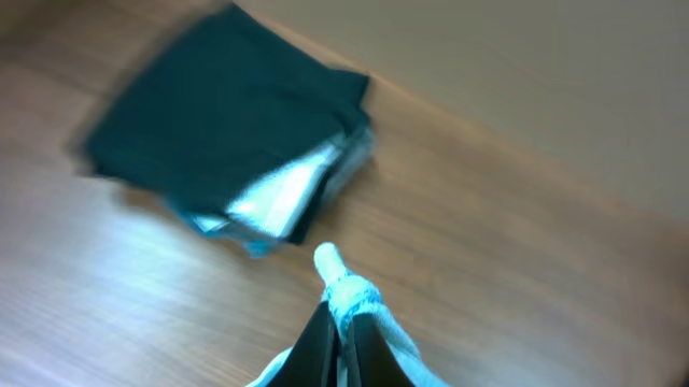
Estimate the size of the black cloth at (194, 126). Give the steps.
Real size ≈ 26.7 cm
Edge pixels: (111, 177), (309, 57)
Size in the image = √((309 - 111)² + (177 - 57)²) = 232 px
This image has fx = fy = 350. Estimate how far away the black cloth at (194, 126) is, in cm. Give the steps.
Depth = focal length · real size / size in the image = 350 · 26.7 / 232 = 40.3 cm
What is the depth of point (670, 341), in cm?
55.3
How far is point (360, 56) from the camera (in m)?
0.59
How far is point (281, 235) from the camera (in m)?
0.35
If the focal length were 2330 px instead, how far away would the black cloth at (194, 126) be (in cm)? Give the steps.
Depth = focal length · real size / size in the image = 2330 · 26.7 / 232 = 268.2 cm
